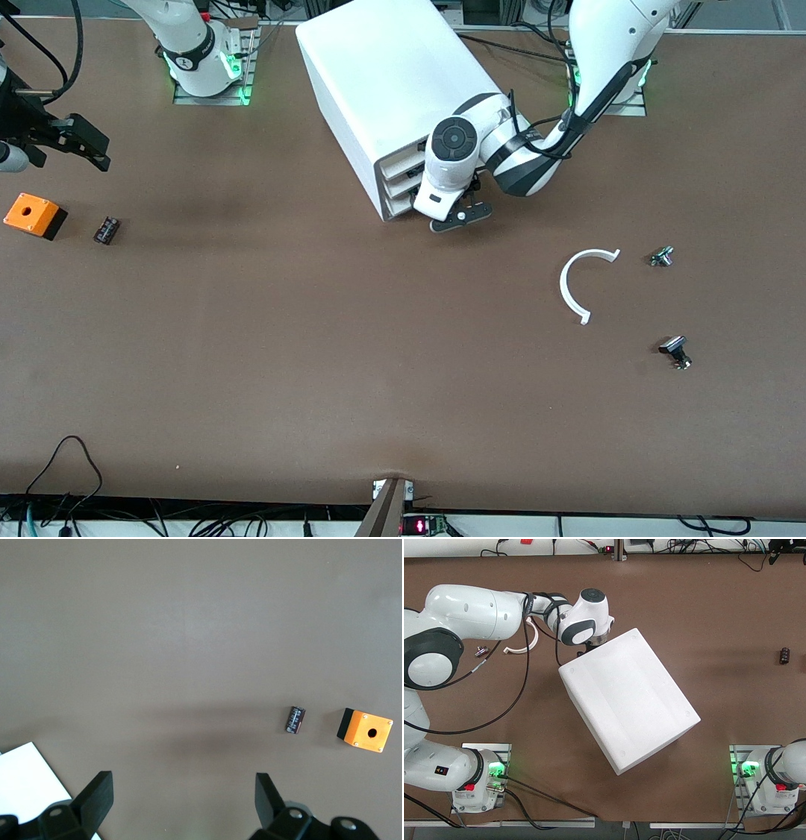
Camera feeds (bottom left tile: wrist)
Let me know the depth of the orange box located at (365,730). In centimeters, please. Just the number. 53.6
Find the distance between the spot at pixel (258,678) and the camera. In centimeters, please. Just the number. 57.9
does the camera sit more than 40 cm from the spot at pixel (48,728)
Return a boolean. true
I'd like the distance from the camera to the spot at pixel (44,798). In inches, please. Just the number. 21.7
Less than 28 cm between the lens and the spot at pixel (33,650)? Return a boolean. false
